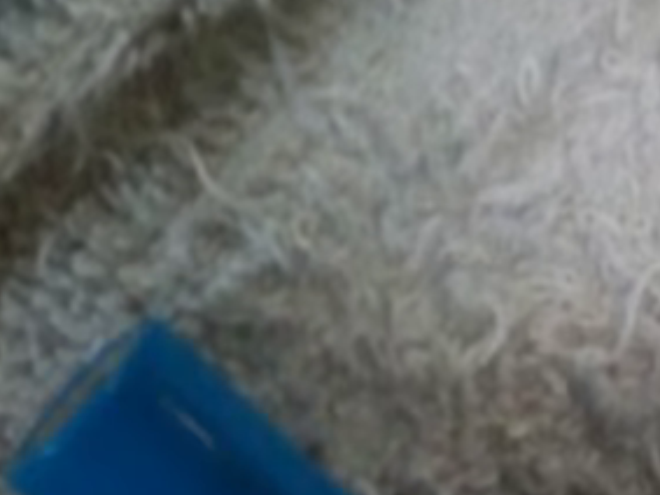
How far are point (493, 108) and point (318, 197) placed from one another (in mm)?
16

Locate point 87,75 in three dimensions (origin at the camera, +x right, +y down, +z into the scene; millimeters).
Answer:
(-19, -13, 110)

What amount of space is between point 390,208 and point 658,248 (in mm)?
22

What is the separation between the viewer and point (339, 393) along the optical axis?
117 millimetres

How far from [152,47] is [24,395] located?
0.030 m

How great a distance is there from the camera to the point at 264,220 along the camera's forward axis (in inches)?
4.49

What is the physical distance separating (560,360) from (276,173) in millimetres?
28

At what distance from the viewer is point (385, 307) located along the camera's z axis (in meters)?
0.116

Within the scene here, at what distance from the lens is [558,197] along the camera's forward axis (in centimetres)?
11.7

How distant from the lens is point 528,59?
0.115 meters

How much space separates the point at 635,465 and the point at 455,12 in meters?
0.041

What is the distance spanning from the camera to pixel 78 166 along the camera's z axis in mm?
111

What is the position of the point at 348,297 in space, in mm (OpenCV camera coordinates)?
(2, 4, 116)

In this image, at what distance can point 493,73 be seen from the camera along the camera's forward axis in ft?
0.375

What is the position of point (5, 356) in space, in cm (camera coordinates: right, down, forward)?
(-2.6, 0.9, 11.3)

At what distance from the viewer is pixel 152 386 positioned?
0.105 metres

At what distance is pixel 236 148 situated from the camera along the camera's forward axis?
11.3 cm

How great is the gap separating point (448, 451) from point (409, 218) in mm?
20
